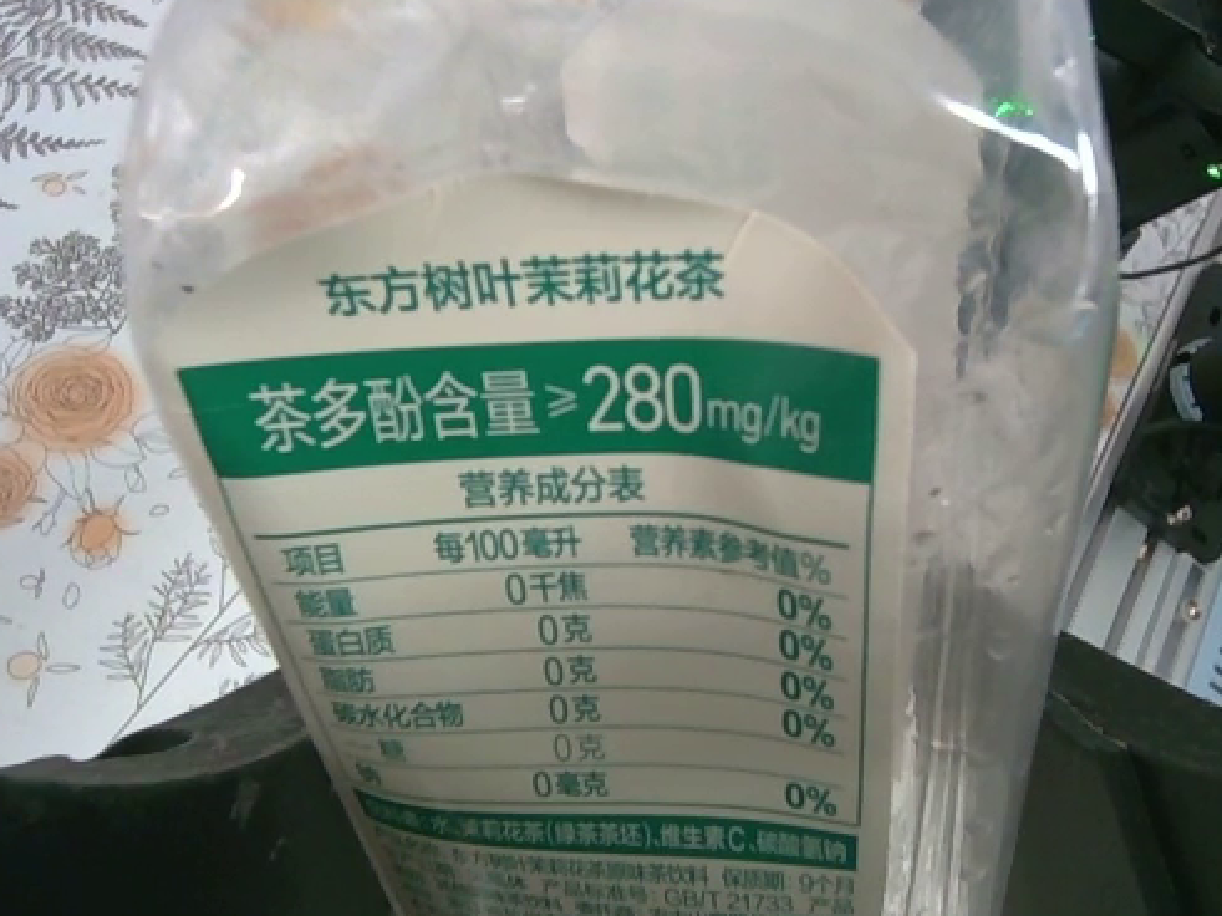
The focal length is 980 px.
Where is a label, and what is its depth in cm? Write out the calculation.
Position in the image: (556, 454)
Endpoints: (257, 604), (899, 604)
Span in the image = 899 − 257 = 642 px
Real span ≈ 5.1 cm
Depth = focal length × real span / span in the image = 980 × 5.1 / 642 = 7.8 cm
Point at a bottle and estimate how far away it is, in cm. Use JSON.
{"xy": [623, 242], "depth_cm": 6.6}
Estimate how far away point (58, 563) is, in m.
0.339
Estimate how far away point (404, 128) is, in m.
0.066
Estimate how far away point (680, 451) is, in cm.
7.1
